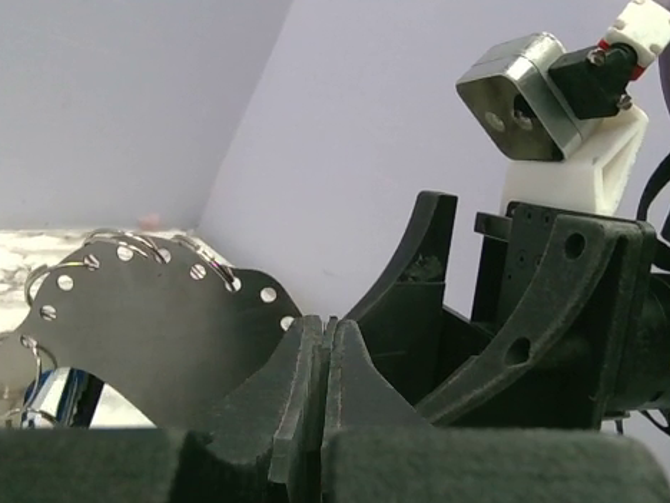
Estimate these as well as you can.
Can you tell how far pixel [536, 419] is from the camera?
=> 0.157 m
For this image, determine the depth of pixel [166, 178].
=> 0.852 m
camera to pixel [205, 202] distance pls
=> 0.950 m
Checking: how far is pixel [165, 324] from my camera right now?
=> 0.153 m
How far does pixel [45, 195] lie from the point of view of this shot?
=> 0.710 m
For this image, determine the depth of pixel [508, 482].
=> 0.031 m
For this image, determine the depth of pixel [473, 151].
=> 0.725 m
